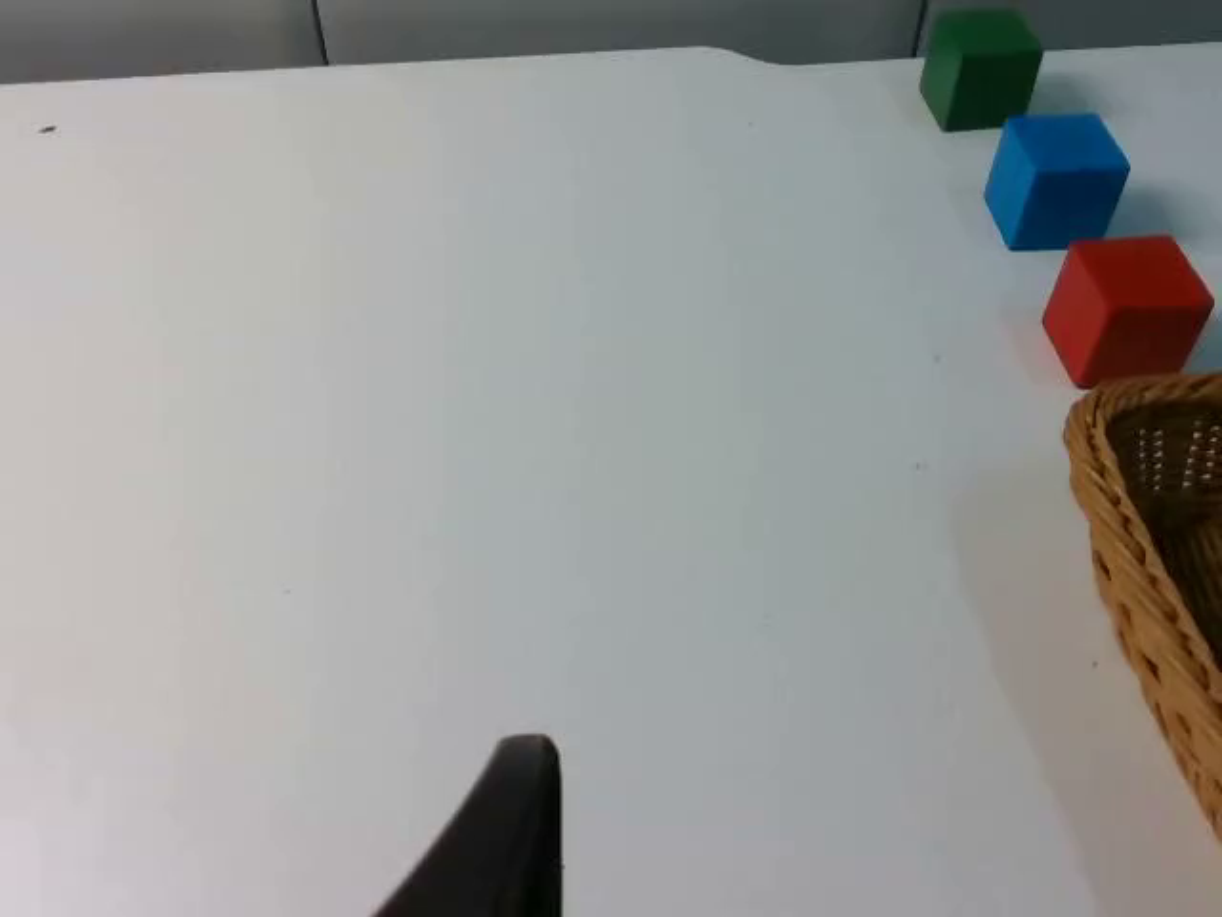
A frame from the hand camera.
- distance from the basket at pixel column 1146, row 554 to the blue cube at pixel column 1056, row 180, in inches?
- 9.9 in
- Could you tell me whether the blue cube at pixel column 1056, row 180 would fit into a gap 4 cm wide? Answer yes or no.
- no
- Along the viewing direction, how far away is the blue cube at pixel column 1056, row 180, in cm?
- 59.5 cm
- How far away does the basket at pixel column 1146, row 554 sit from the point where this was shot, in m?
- 0.422 m
